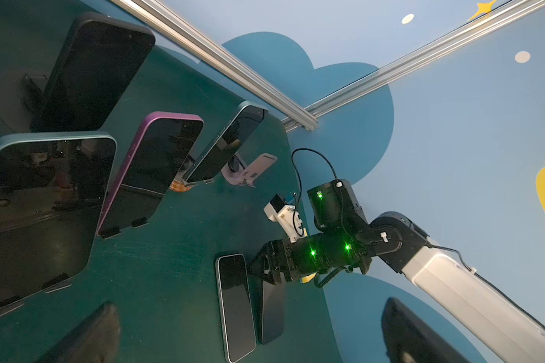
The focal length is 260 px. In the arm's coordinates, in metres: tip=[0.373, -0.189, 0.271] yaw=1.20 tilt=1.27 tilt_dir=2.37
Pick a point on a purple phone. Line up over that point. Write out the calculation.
Purple phone: pixel (166, 135)
Spot straight below the gripper: (13, 343)
Gap right in the image ≈ 0.011 m
Gap up in the image ≈ 0.140 m
Image right, in the arm's axes = (cos(yaw), sin(yaw)) = (cos(1.20), sin(1.20)) = (0.362, 0.932)
Image up, in the arm's axes = (-sin(yaw), cos(yaw)) = (-0.932, 0.362)
Move = gap right × image right + gap up × image up = 0.011 × (0.362, 0.932) + 0.140 × (-0.932, 0.362) = (-0.126, 0.061) m
Target = tip + move = (0.373, -0.189) + (-0.126, 0.061) = (0.247, -0.128) m
Distance to move = √((-0.126)² + 0.061²) = 0.140 m
Lined up before moving (within 0.02 m)? 0.140 ≥ 0.02, so no
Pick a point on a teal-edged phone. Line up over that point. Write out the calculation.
Teal-edged phone: pixel (47, 171)
Spot straight below the gripper: (13, 343)
Gap right in the image ≈ -0.053 m, ignoring height (the point only appears right of the landing spot because of the viewpoint)
Gap up in the image ≈ 0.079 m
Image right, in the arm's axes = (cos(yaw), sin(yaw)) = (cos(1.20), sin(1.20)) = (0.362, 0.932)
Image up, in the arm's axes = (-sin(yaw), cos(yaw)) = (-0.932, 0.362)
Move = gap right × image right + gap up × image up = -0.053 × (0.362, 0.932) + 0.079 × (-0.932, 0.362) = (-0.093, -0.021) m
Target = tip + move = (0.373, -0.189) + (-0.093, -0.021) = (0.280, -0.210) m
Distance to move = √((-0.093)² + (-0.021)²) = 0.095 m
Lined up before moving (within 0.02 m)? 0.095 ≥ 0.02, so no
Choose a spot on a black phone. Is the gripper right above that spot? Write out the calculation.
Black phone: pixel (107, 48)
Spot straight below the gripper: (13, 343)
Gap right in the image ≈ -0.056 m, ignoring height (the point only appears right of the landing spot because of the viewpoint)
Gap up in the image ≈ 0.185 m
Image right, in the arm's axes = (cos(yaw), sin(yaw)) = (cos(1.20), sin(1.20)) = (0.362, 0.932)
Image up, in the arm's axes = (-sin(yaw), cos(yaw)) = (-0.932, 0.362)
Move = gap right × image right + gap up × image up = -0.056 × (0.362, 0.932) + 0.185 × (-0.932, 0.362) = (-0.193, 0.015) m
Target = tip + move = (0.373, -0.189) + (-0.193, 0.015) = (0.180, -0.174) m
Distance to move = √((-0.193)² + 0.015²) = 0.194 m
Lined up (within 0.02 m)? 0.194 ≥ 0.02, so no
